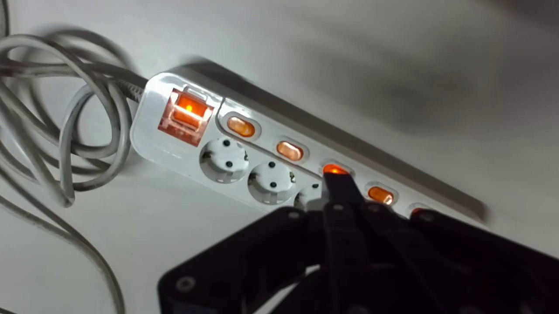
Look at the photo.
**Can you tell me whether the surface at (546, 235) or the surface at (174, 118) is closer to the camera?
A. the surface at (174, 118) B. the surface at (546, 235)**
A

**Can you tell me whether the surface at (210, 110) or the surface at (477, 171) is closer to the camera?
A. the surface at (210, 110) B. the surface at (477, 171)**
A

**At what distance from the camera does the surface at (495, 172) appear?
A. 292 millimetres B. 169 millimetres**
A

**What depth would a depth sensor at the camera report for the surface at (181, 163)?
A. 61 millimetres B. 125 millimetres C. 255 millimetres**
C

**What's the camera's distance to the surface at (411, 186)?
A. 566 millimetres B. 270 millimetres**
B

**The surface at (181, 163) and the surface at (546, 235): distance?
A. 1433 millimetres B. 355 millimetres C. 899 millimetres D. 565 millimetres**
B

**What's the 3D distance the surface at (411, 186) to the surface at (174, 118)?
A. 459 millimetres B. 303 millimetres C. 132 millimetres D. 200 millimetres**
D

